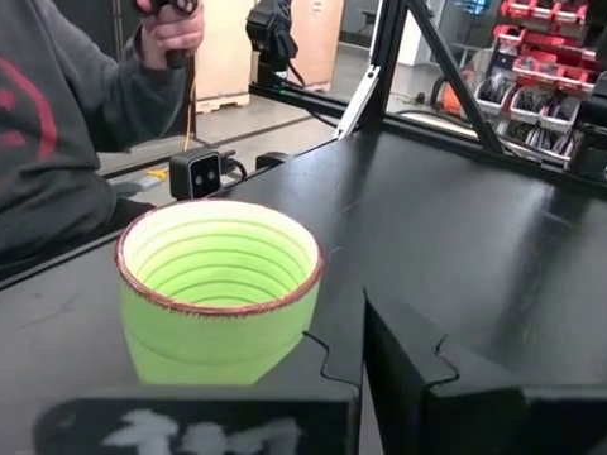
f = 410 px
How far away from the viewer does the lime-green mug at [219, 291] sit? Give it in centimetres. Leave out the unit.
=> 23.1
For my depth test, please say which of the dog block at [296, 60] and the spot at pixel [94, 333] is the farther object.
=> No dog block in this image.
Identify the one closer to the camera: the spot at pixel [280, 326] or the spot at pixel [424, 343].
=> spot at pixel [424, 343]
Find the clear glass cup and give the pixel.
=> No clear glass cup visible.
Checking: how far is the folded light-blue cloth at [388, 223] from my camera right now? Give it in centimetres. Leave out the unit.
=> No folded light-blue cloth in this image.
